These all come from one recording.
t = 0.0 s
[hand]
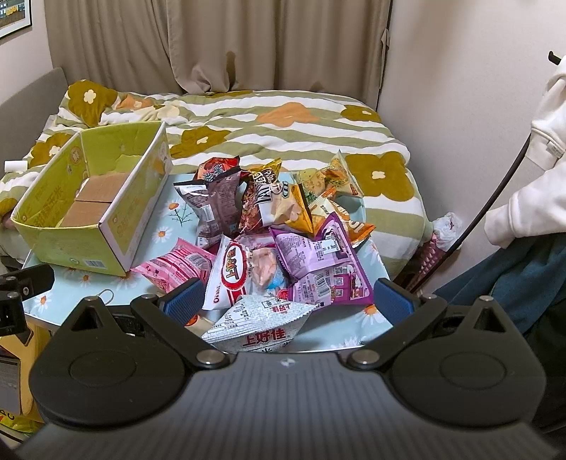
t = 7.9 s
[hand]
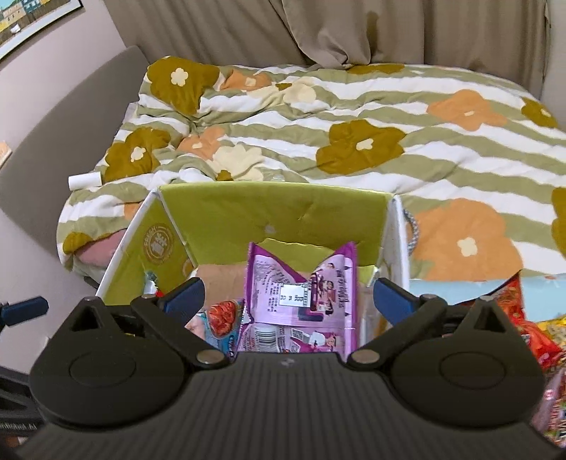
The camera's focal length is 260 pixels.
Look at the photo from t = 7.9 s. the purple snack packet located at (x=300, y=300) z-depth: 20.3 cm
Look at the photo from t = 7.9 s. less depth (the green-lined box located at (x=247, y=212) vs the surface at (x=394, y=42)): The green-lined box located at (x=247, y=212)
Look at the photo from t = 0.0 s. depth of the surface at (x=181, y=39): 112.6 cm
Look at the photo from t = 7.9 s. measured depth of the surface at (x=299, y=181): 64.7 cm
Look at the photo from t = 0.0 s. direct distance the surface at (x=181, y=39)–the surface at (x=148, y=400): 159.5 cm
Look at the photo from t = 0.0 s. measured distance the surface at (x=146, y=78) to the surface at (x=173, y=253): 158.7 cm
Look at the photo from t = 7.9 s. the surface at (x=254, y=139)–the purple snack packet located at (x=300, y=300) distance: 69.1 cm
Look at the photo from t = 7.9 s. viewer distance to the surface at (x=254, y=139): 80.5 cm
